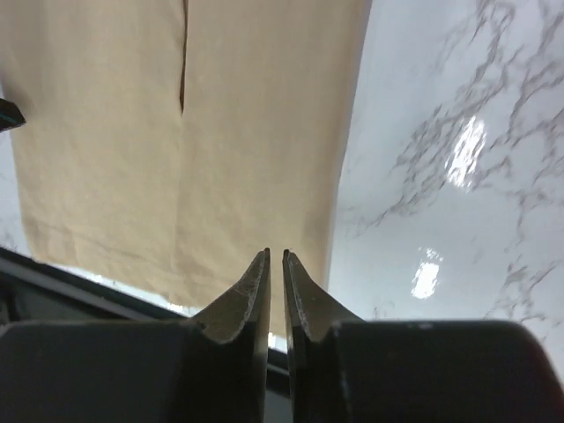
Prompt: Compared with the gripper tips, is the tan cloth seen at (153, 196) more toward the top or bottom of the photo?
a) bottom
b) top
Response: b

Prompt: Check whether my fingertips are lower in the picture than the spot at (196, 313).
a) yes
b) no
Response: b

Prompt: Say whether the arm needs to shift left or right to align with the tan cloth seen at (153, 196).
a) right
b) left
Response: b

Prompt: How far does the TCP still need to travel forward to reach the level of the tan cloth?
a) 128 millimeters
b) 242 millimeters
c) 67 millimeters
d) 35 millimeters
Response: c

